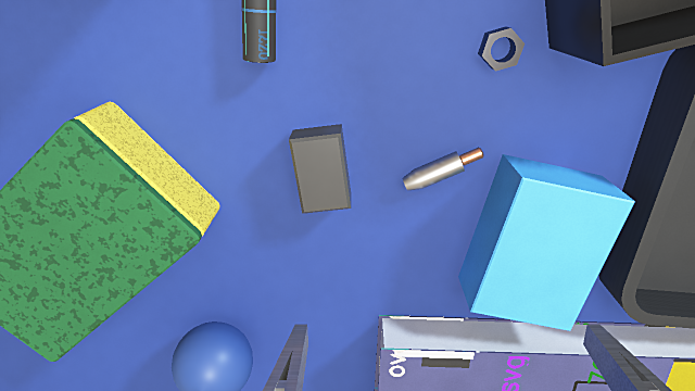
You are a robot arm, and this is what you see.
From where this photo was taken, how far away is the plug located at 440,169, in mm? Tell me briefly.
Looks like 229 mm.

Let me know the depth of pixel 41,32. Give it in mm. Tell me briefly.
It's about 218 mm away.

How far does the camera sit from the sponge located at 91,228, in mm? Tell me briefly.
It's 214 mm away.

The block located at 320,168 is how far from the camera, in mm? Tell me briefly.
Maybe 221 mm.

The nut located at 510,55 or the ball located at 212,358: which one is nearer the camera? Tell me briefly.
That would be the nut.

